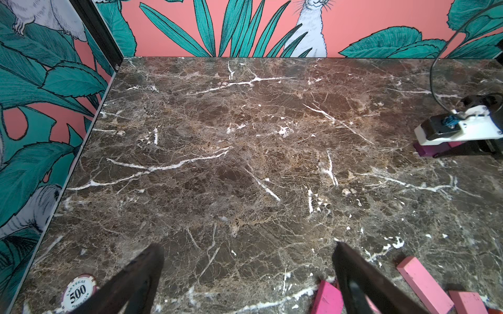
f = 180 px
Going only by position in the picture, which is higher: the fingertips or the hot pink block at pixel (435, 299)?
The fingertips
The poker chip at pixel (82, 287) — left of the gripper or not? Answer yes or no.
Yes
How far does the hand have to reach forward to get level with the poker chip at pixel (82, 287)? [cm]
7 cm
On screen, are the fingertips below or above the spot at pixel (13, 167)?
Below
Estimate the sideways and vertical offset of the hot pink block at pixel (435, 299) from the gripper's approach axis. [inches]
Right: 10 in / down: 7 in
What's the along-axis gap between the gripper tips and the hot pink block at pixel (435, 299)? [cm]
7 cm
